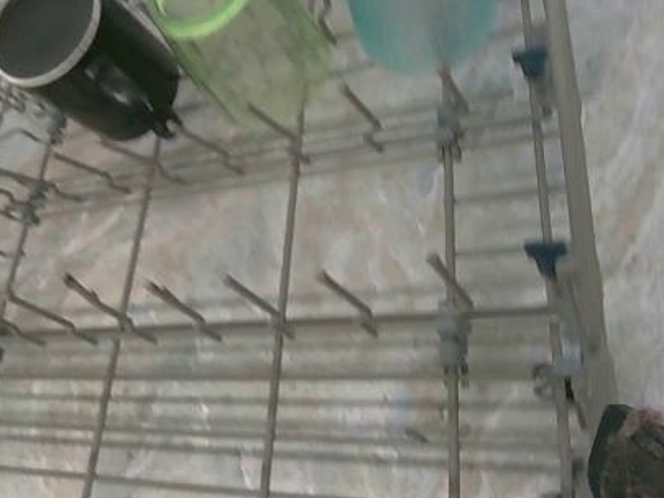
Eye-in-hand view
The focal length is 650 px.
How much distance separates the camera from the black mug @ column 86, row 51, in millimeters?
343
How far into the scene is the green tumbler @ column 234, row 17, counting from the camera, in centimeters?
31.2
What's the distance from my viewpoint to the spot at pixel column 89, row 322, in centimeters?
43.3
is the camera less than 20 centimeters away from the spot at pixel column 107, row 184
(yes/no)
no
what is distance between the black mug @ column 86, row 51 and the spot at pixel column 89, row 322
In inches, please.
7.4
